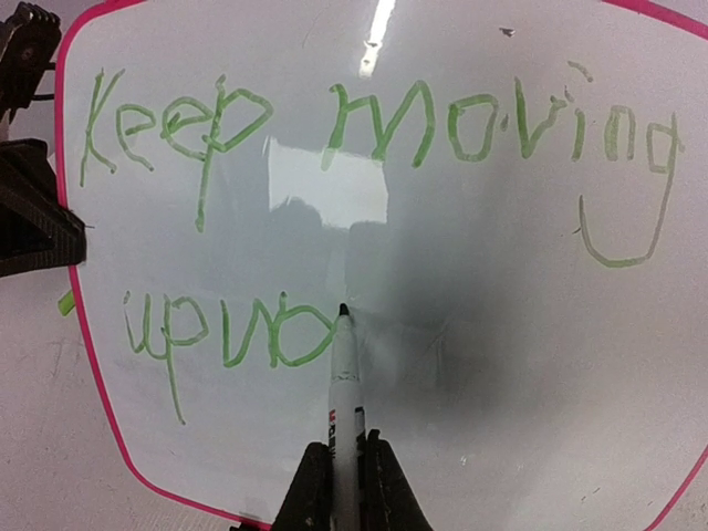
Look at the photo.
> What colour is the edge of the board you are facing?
Pink
> Which is nearer to the camera, would you say: pixel 85,420 or the marker seen at 344,387?
the marker seen at 344,387
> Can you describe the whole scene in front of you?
My gripper is holding a marker upright against a whiteboard with a pink border. The board has green handwriting on it, with "Keep moving" on the top line and more lettering below. A black mechanical part is visible at the left edge.
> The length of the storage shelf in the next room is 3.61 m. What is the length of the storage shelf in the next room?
3.61 m
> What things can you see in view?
Whiteboard, marker, gripper fingers, green handwriting, black mechanical part
